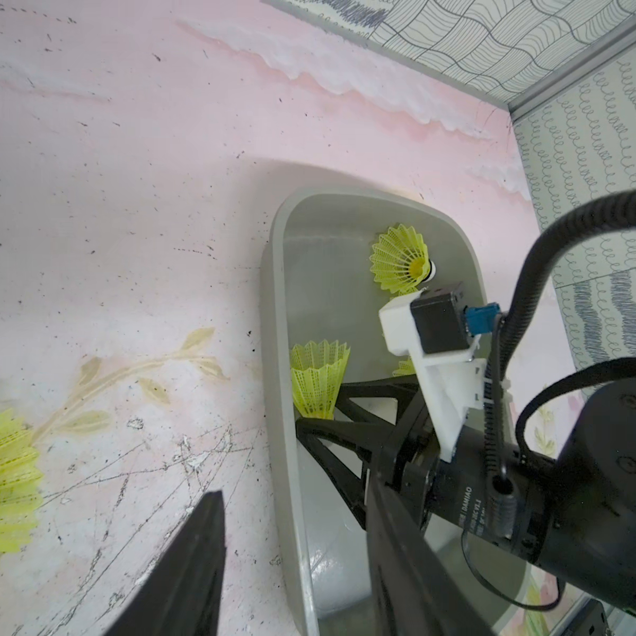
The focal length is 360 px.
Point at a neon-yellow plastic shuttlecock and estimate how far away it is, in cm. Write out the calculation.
Location: (402, 266)
Opposite edges: (372, 272), (426, 248)
Span in the image = √((426 − 372)² + (272 − 248)²) = 59 px
Physical span ≈ 5.9 cm
Depth = focal length × physical span ÷ span in the image = 360 × 5.9 ÷ 59 = 36.0 cm
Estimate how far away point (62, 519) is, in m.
0.211
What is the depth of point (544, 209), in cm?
69.1
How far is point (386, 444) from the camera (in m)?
0.209
